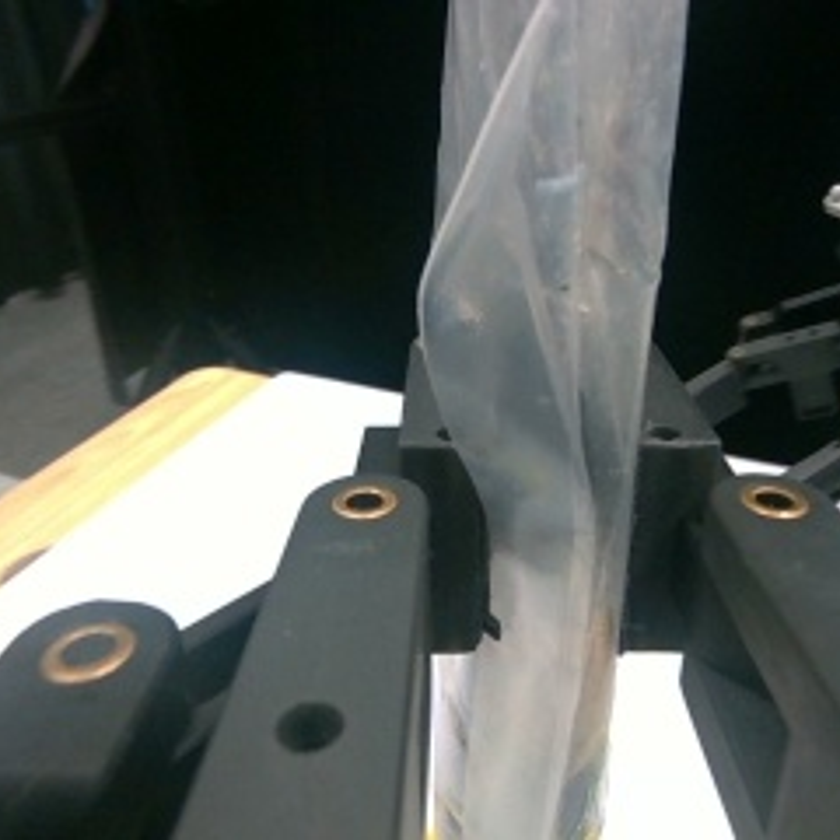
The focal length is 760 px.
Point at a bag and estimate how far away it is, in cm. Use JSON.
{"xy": [561, 351], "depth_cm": 7.9}
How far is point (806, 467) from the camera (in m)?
0.293
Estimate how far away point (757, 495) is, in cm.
8.0
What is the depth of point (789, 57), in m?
0.627
